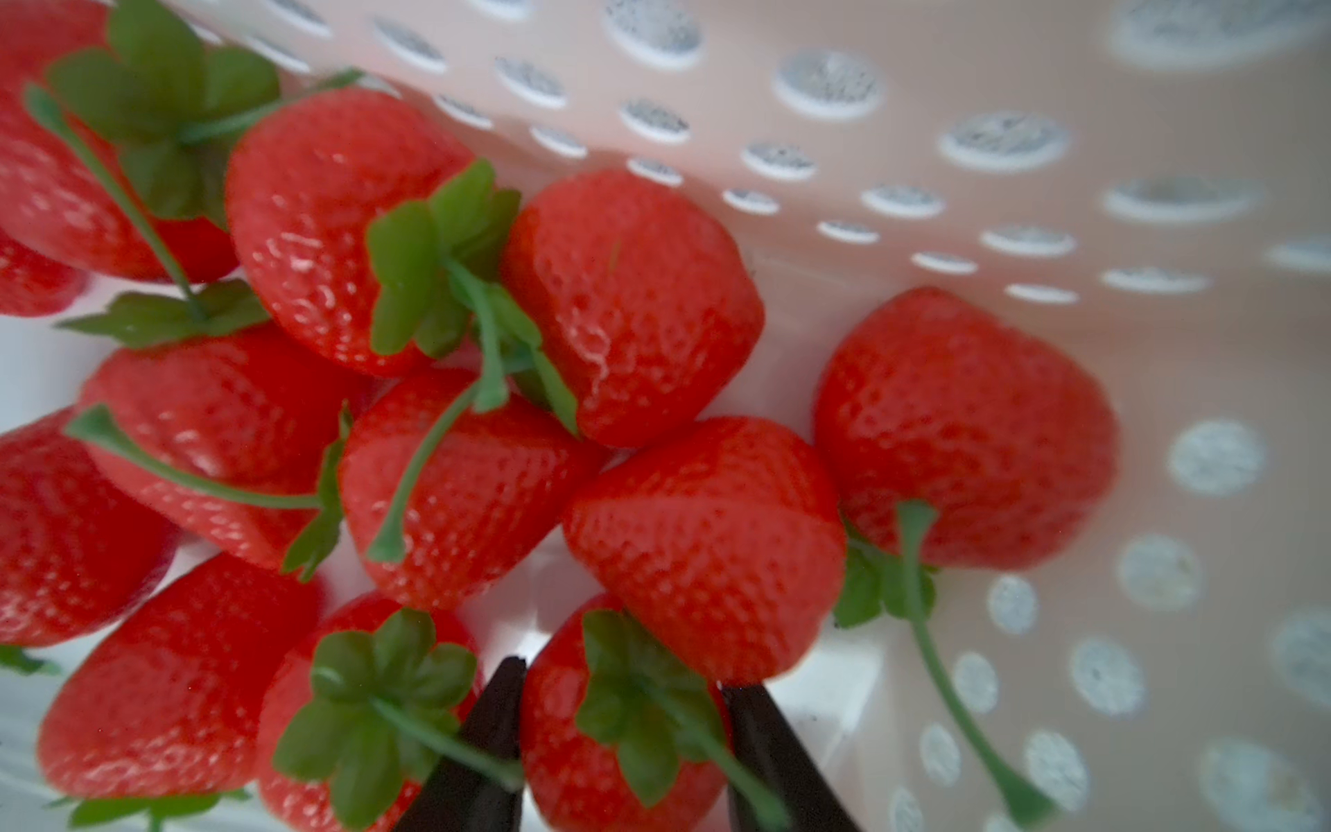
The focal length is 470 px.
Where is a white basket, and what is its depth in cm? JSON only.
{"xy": [1065, 160], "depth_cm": 4.5}
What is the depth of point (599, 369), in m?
0.068
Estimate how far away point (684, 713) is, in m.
0.070
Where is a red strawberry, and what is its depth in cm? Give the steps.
Position in the image: (621, 267)
Opposite edges: (544, 343), (734, 244)
Size in pixels = √((734 - 544)² + (343 - 244)²) = 214 px
Physical size ≈ 3.3 cm
Distance from the camera = focal length · physical size / size in pixels = 470 · 3.3 / 214 = 7.2 cm
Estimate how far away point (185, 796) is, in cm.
8.9
